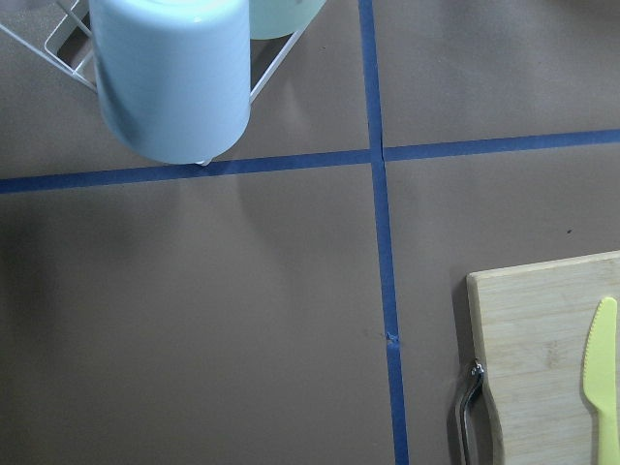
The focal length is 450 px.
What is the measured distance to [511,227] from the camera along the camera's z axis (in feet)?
1.08

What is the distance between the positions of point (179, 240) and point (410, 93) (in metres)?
0.20

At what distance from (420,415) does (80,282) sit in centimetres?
26.2

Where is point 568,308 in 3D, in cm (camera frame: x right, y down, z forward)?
(18.2, 5.2, 31.7)

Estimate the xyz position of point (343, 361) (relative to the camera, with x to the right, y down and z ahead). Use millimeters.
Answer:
(24, 92, 327)

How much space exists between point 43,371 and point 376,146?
0.937 ft

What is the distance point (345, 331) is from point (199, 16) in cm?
23.1

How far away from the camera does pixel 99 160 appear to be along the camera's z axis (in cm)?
31.6

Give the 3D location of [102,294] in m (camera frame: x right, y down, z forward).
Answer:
(-0.147, 0.042, 0.318)

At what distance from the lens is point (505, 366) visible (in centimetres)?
31.7

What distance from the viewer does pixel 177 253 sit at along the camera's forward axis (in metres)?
0.32

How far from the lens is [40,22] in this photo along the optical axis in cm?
31.1

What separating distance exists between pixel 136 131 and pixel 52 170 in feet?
0.48

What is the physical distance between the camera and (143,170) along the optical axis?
317 millimetres

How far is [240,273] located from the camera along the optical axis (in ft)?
1.06

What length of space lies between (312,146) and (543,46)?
0.601ft

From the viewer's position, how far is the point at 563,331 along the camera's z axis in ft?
1.04

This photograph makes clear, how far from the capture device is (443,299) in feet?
1.08
